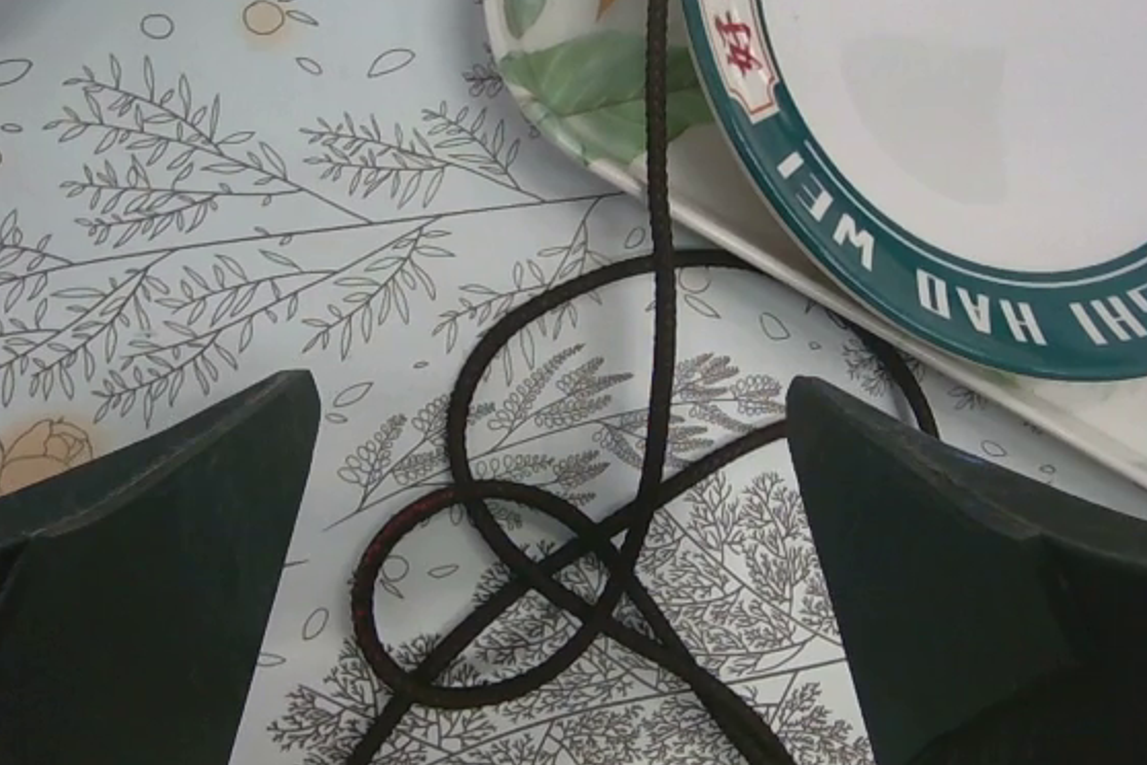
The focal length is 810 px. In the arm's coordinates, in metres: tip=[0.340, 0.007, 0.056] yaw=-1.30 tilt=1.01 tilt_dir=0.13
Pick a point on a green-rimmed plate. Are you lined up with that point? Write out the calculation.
Green-rimmed plate: at (958, 3)
Spot straight below the gripper: (513, 393)
Gap right in the picture ≈ 0.110 m
Gap up in the picture ≈ 0.100 m
Picture right, in the arm's axes = (cos(yaw), sin(yaw)) = (cos(-1.30), sin(-1.30)) = (0.267, -0.964)
Picture up, in the arm's axes = (-sin(yaw), cos(yaw)) = (0.964, 0.267)
Move = gap right × picture right + gap up × picture up = 0.110 × (0.267, -0.964) + 0.100 × (0.964, 0.267) = (0.126, -0.079) m
Goal = tip + move = (0.340, 0.007) + (0.126, -0.079) = (0.466, -0.072) m
Distance to move = √(0.126² + (-0.079)²) = 0.149 m
Lined up (within 0.02 m)? 0.149 ≥ 0.02, so no
